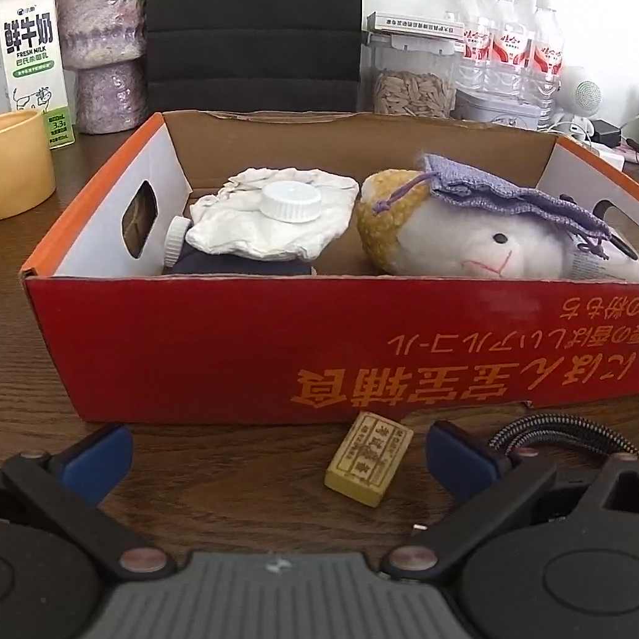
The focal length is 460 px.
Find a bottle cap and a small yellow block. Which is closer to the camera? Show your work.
Bottle cap: at (292, 199), depth ≈ 20.2 cm
Small yellow block: at (369, 463), depth ≈ 14.7 cm
Comparison: 14.7 < 20.2
Closer to the camera: small yellow block
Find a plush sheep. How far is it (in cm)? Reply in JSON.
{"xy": [486, 246], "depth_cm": 17.8}
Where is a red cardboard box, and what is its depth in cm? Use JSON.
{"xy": [345, 357], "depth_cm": 14.7}
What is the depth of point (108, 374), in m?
0.151
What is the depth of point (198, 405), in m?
0.162
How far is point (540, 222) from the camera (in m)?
0.181
